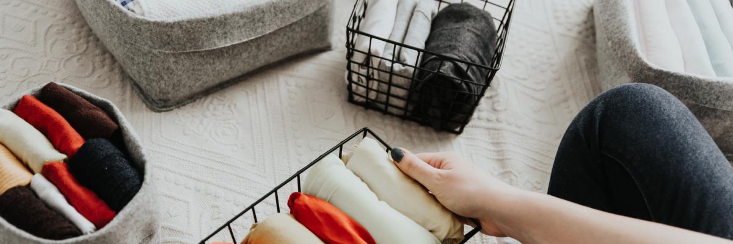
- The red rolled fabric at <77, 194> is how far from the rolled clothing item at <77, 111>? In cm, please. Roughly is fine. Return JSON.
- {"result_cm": 12}
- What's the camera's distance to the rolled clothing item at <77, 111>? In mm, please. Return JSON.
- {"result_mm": 874}
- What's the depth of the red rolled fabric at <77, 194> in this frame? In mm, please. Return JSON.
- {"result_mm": 801}
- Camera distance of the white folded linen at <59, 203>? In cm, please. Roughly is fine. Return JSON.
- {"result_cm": 79}
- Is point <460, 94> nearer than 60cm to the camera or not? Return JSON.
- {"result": false}
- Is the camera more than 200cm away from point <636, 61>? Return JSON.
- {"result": false}
